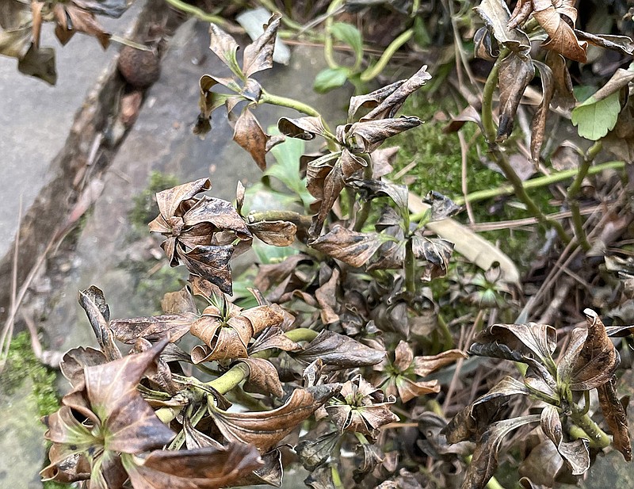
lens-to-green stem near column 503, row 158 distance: 49.1cm
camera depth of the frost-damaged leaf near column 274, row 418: 36.0cm
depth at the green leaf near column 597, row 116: 45.8cm
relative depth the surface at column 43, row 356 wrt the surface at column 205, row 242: 25.8cm
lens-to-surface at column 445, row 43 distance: 70.2cm
